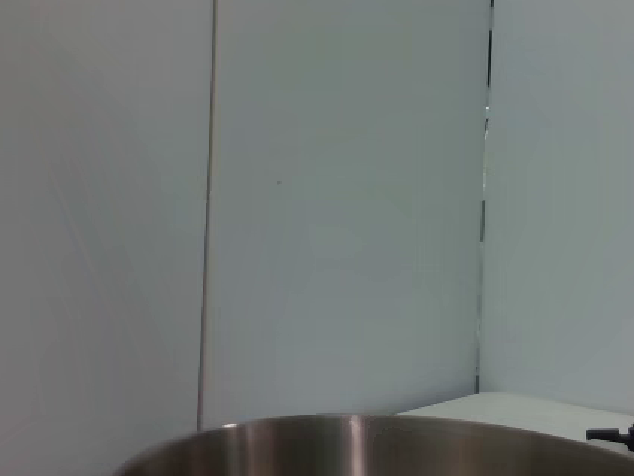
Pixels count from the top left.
Prompt: How much distance separates the camera from the spot at (628, 466)? Give it in centimeters.
Response: 37

Prompt: Estimate how far from the lens the spot at (236, 452) is. Give it in centimeters.
Response: 39

Prompt: What distance separates the spot at (506, 57) from the camera? Give it in centimeters.
Response: 94

